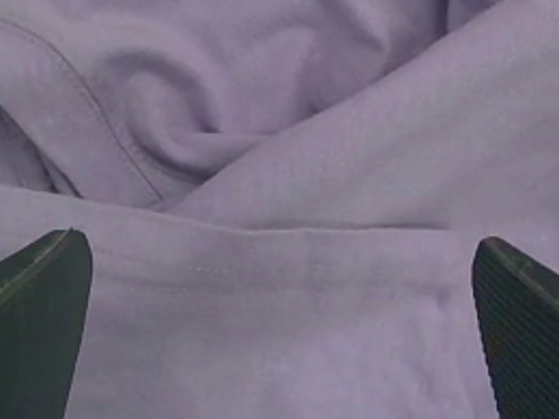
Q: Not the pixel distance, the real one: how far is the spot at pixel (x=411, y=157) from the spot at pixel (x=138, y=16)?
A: 3.6 in
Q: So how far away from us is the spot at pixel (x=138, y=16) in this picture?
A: 9.8 in
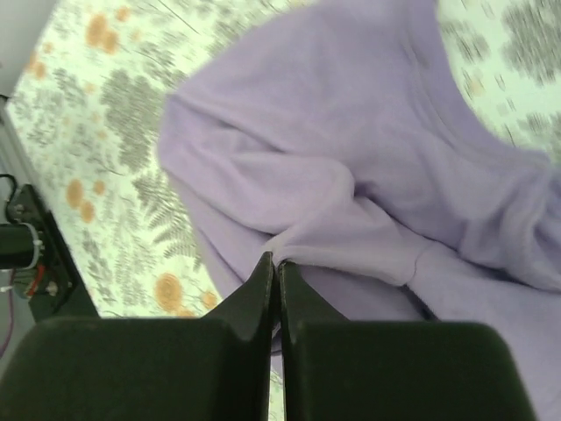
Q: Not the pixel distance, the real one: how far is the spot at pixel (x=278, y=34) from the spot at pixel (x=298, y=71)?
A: 1.5 in
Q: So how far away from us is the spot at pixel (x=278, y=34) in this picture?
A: 11.0 in
